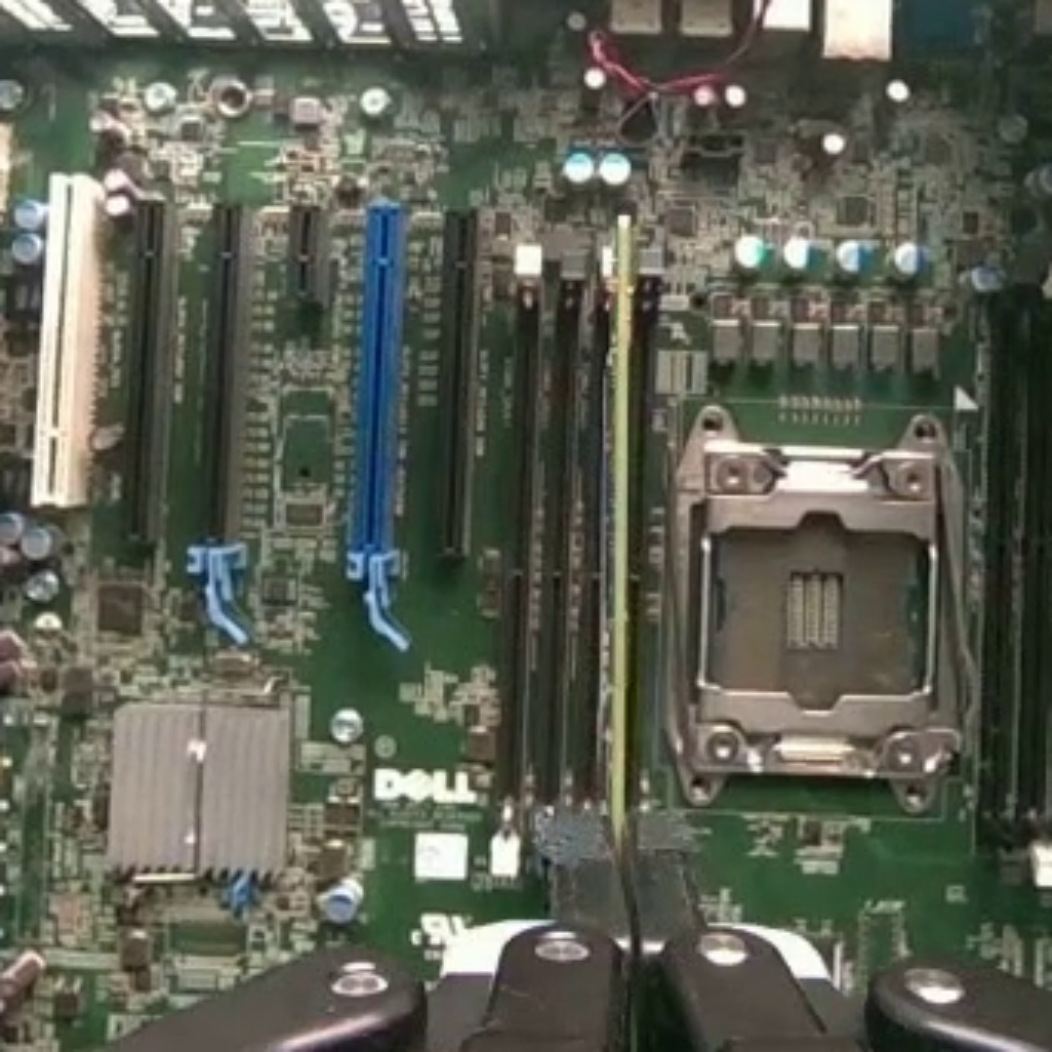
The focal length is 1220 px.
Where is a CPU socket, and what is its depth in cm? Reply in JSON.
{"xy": [816, 558], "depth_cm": 31.7}
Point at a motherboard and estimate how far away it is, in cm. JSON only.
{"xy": [515, 459], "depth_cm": 32.2}
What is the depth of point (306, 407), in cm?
32.4
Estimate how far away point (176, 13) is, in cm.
30.6
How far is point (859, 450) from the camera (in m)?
0.32
